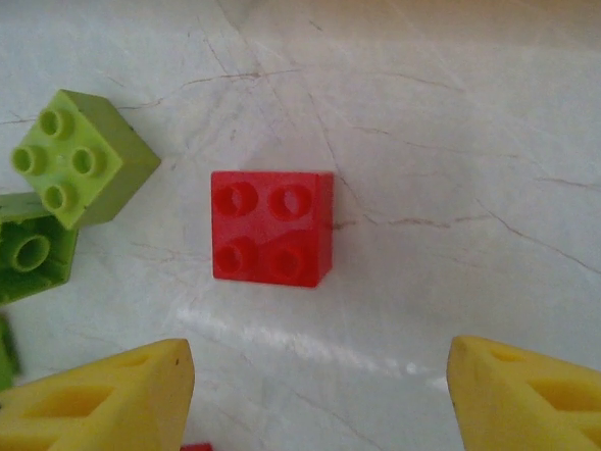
| the single red brick range from camera | 10.8 cm |
| gripper lateral delta to the single red brick | 1.3 cm left |
| up-down alignment to the single red brick, tool frame | 2.0 cm up |
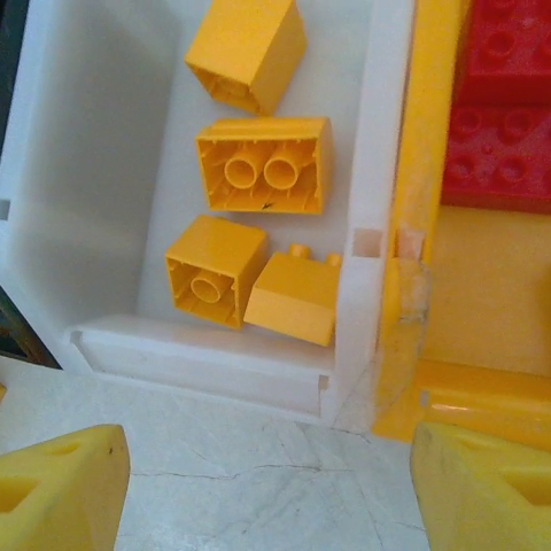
| the white bin at (93,149) range from camera | 17.1 cm |
| gripper lateral delta to the white bin at (93,149) | 6.6 cm left |
| up-down alignment to the white bin at (93,149), tool frame | 4.0 cm up |
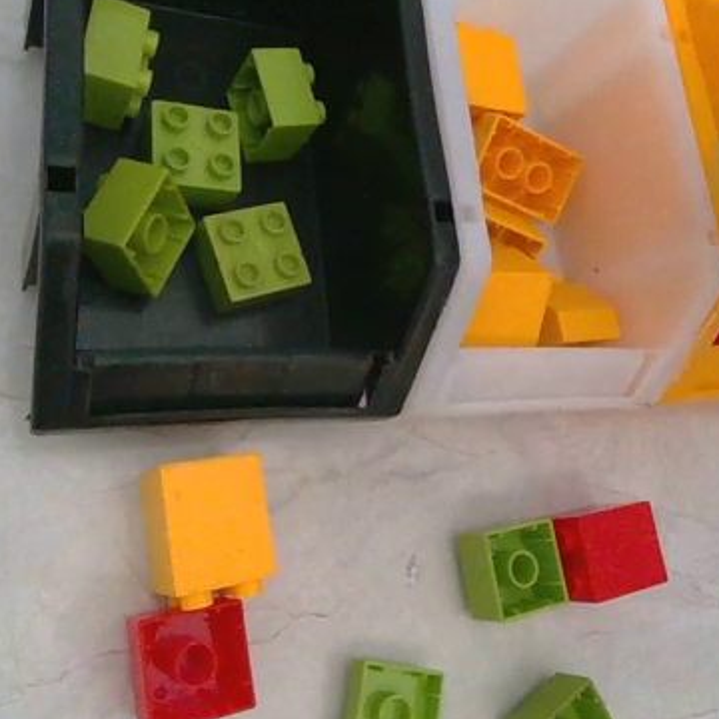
| the black bin at (404,130) range from camera | 25.5 cm |
| gripper lateral delta to the orange brick at (206,524) | 4.4 cm left |
| up-down alignment to the black bin at (404,130), tool frame | 1.3 cm up |
